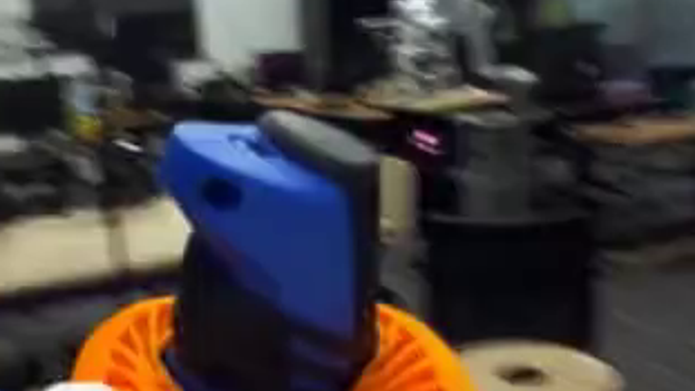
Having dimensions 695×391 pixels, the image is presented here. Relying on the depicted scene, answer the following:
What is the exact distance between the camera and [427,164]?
171.70 inches

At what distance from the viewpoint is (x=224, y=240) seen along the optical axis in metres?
0.161

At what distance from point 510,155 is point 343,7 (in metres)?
1.608

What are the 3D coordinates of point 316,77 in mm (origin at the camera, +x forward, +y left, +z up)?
(5155, 205, 729)

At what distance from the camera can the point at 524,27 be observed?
15.132 ft

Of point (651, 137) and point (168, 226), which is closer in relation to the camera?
point (168, 226)

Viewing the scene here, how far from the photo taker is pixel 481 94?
4516mm

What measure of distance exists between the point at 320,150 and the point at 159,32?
506.7cm

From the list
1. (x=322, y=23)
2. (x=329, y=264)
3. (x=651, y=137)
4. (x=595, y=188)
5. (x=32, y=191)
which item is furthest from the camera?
(x=322, y=23)

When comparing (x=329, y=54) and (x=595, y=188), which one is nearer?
(x=595, y=188)

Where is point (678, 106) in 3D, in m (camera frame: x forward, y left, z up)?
(4.725, -1.787, 0.476)

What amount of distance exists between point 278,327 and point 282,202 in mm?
25

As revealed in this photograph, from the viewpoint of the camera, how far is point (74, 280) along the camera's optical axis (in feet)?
7.547

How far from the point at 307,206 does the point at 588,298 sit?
1.962 meters

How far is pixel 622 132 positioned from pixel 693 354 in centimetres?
142.4

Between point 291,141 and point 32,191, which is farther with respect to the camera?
point 32,191

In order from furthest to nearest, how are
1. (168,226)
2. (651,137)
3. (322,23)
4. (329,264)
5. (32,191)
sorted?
(322,23) → (651,137) → (32,191) → (168,226) → (329,264)

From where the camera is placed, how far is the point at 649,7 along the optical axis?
5.235m

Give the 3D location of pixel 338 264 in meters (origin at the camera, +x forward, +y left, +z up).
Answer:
(0.161, 0.002, -0.014)

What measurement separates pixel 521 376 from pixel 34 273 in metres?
1.748

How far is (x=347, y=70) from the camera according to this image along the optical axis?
5062mm

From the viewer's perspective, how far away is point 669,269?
4.271 meters

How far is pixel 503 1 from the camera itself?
4.598 m
